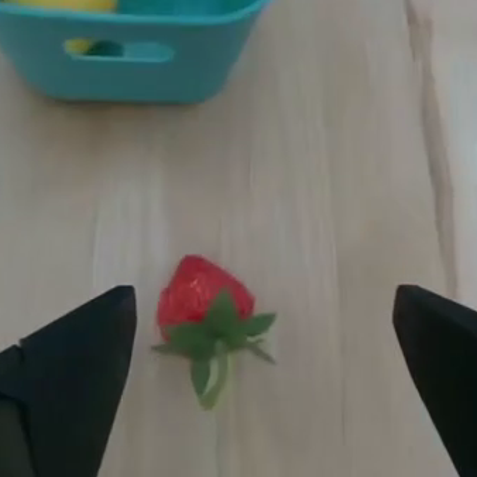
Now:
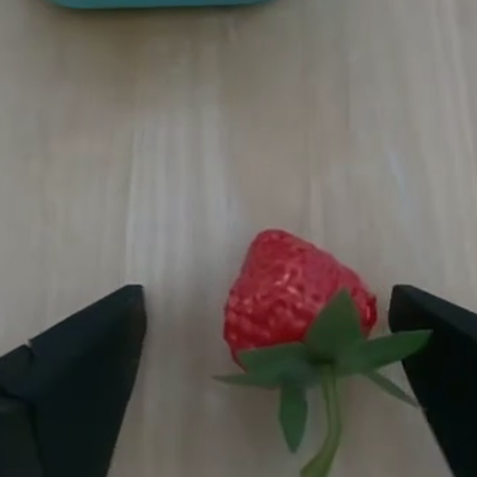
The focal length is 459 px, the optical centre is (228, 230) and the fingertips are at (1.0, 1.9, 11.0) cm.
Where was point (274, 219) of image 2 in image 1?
[196, 248]
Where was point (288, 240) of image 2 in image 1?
[200, 261]
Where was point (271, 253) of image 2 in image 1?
[189, 268]
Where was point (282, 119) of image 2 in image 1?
[205, 182]
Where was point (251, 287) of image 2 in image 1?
[174, 288]
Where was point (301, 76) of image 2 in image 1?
[219, 154]
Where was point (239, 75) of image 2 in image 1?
[176, 152]
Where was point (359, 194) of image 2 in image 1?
[254, 234]
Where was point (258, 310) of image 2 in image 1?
[177, 302]
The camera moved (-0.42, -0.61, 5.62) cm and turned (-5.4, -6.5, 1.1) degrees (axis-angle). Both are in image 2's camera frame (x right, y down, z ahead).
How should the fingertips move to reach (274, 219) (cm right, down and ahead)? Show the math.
Match in image 1: (196, 248)
Lens distortion: small
Without the rotation = (196, 248) rotated by (5.4, 6.5, -1.1) degrees = (248, 205)
Shift in x = 248 - 274 = -26 px
Pixels from centre = 248 - 228 = 20 px
Depth = (focal length * move right - pixels from centre * move ahead) / shift = (459 * (-0.42) - 20 * 5.62) / (-26) = (-192.78 - 112.4) / (-26) = -305.18 / (-26) = 11.7 cm
Right of the camera = (x - centre x) * depth / focal length = (274 - 228) * 11.7 / 459 = 1.2 cm
Down from the camera = (y - centre y) * depth / focal length = (219 - 230) * 11.7 / 459 = -0.3 cm
Offset = (right, down, depth) - fingertips = (1.2, -0.3, 11.7) - (1.0, 1.9, 11.0) = (0.2, -2.2, 0.7) cm
Between the fingers? maybe
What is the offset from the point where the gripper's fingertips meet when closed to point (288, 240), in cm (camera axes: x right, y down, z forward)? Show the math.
Match in image 1: (200, 261)
Lens distortion: small
Without the rotation = (200, 261) rotated by (5.4, 6.5, -1.1) degrees = (252, 218)
Shift in x = 252 - 288 = -36 px
Pixels from centre = 252 - 228 = 24 px
Depth = (focal length * move right - pixels from centre * move ahead) / shift = (459 * (-0.42) - 24 * 5.62) / (-36) = (-192.78 - 134.88) / (-36) = -327.66 / (-36) = 9.1 cm
Right of the camera = (x - centre x) * depth / focal length = (288 - 228) * 9.1 / 459 = 1.2 cm
Down from the camera = (y - centre y) * depth / focal length = (240 - 230) * 9.1 / 459 = 0.2 cm
Offset = (right, down, depth) - fingertips = (1.2, 0.2, 9.1) - (1.0, 1.9, 11.0) = (0.2, -1.7, -1.9) cm
Between the fingers? no
